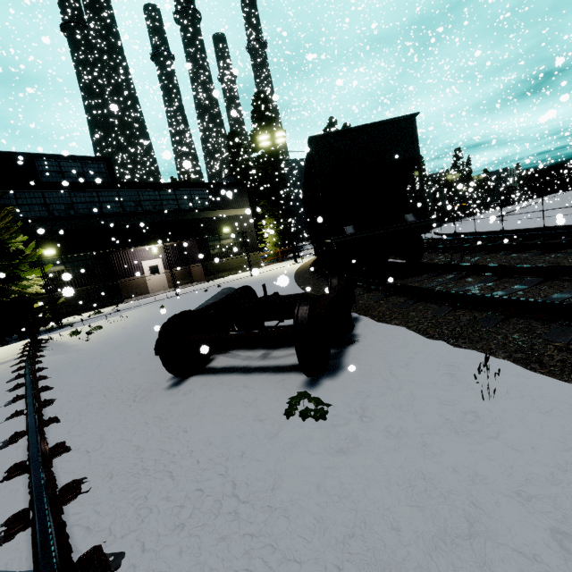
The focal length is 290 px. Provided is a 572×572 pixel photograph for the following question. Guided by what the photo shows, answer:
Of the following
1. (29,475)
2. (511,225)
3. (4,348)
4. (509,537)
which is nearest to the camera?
(509,537)

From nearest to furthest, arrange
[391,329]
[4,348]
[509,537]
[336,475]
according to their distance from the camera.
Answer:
1. [509,537]
2. [336,475]
3. [391,329]
4. [4,348]

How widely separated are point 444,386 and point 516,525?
140 centimetres

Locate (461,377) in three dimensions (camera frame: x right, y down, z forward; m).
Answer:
(1.79, 0.93, 2.92)

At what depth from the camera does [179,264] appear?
23.4 meters

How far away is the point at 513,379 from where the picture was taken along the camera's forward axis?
272 cm

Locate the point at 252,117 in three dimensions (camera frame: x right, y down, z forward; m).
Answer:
(-4.02, -20.23, 34.34)

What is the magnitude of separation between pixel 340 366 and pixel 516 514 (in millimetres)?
2207

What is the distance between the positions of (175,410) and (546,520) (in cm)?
329

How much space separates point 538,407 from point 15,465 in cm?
454

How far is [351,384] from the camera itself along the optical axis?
320cm

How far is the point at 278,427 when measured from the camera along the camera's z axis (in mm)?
2699

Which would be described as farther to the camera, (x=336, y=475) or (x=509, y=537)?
(x=336, y=475)

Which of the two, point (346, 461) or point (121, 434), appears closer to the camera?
point (346, 461)

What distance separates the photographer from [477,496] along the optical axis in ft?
5.54

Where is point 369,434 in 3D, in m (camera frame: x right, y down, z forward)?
(0.69, 1.23, 2.37)

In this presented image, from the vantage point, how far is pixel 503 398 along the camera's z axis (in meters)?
2.49

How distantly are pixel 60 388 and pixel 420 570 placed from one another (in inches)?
213

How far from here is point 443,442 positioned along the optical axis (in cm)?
215

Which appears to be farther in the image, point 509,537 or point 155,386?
point 155,386

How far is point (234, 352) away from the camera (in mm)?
5012

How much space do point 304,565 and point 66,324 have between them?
49.2 ft

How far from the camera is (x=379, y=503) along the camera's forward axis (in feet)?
5.79
